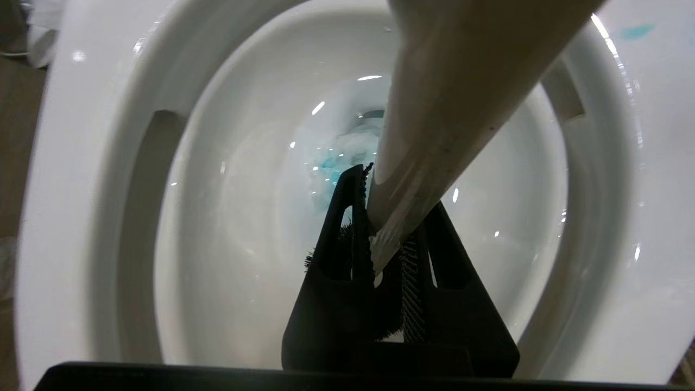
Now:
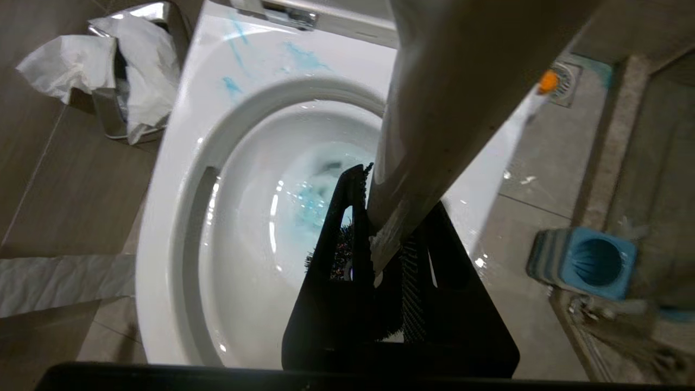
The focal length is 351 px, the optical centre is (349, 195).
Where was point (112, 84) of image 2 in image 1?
out of view
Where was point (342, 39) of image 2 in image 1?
out of view
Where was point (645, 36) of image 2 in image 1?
out of view
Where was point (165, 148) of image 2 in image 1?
[63, 74]
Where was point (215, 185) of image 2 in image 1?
[177, 149]
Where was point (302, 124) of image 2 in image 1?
[334, 39]
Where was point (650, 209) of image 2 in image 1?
out of view
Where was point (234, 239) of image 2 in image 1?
[217, 235]
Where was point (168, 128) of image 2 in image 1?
[67, 30]
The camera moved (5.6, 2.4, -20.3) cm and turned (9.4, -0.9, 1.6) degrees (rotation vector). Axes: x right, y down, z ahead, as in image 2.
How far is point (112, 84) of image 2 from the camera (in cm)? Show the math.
Same point in image 1: out of view, so can't triangulate
Depth ≈ 57.2 cm
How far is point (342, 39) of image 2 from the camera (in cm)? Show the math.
Same point in image 1: out of view, so can't triangulate
Depth ≈ 39.7 cm
